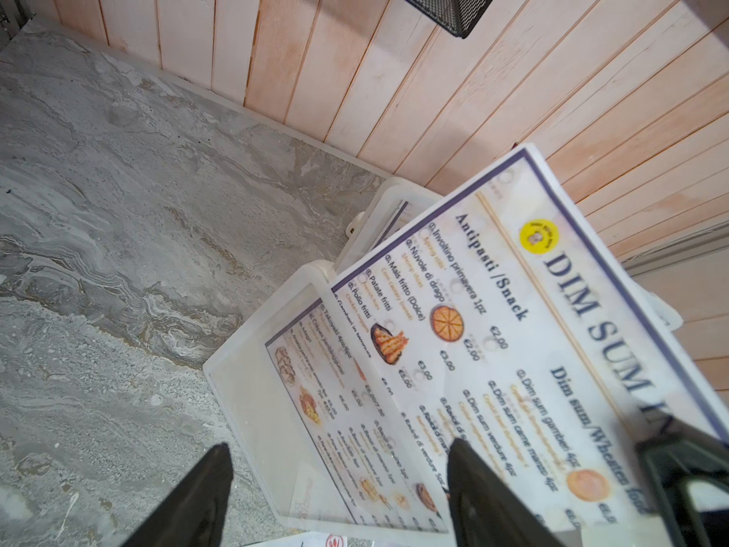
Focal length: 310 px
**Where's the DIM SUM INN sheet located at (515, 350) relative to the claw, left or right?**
right

